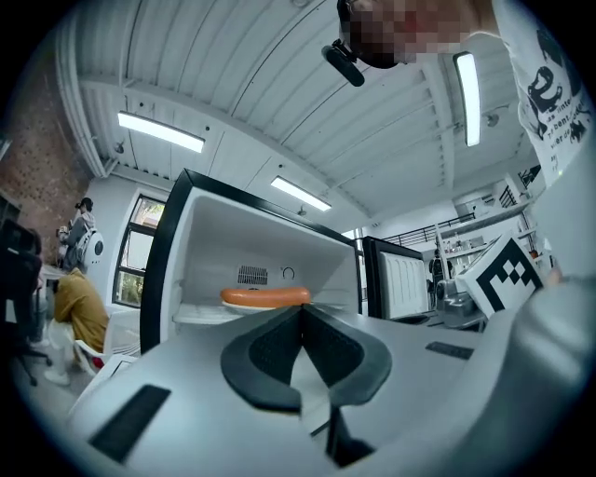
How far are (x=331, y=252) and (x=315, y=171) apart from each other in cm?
198.6

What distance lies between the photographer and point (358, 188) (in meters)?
2.511

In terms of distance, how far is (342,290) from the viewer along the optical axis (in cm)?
35.1

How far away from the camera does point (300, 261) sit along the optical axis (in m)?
0.463

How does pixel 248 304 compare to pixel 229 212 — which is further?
pixel 248 304

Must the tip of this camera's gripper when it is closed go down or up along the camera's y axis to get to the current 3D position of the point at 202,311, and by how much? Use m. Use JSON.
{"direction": "down", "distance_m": 0.070}

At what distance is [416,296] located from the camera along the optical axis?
1.275 ft

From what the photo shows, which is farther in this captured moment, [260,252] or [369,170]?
[369,170]

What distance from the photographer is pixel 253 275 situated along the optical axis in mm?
369

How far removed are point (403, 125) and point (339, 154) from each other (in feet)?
3.131

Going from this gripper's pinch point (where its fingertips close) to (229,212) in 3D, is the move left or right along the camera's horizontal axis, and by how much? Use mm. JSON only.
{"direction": "left", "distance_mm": 105}

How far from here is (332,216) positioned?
11.123 ft

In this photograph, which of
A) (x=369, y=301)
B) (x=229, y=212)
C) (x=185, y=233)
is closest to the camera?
(x=185, y=233)

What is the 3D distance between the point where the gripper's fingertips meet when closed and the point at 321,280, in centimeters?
31.2

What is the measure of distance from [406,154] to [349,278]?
2390 millimetres

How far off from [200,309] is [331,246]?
11.76 inches

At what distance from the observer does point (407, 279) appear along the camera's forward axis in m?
0.387

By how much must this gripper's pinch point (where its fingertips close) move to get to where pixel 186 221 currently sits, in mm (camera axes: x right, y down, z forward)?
(-135, -71, 25)

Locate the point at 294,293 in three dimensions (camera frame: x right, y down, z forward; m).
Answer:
(-0.008, 0.108, 0.258)

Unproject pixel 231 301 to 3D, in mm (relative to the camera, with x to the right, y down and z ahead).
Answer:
(-118, 113, 220)

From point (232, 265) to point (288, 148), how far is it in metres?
1.909

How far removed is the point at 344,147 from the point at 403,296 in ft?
6.516

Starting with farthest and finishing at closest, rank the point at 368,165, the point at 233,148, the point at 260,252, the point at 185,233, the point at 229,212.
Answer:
1. the point at 368,165
2. the point at 233,148
3. the point at 260,252
4. the point at 229,212
5. the point at 185,233

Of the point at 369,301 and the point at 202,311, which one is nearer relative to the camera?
the point at 202,311

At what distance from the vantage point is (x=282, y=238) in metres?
0.279

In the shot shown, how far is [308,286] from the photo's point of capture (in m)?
0.439

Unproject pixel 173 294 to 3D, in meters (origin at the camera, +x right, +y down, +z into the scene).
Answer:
(-0.142, 0.066, 0.121)
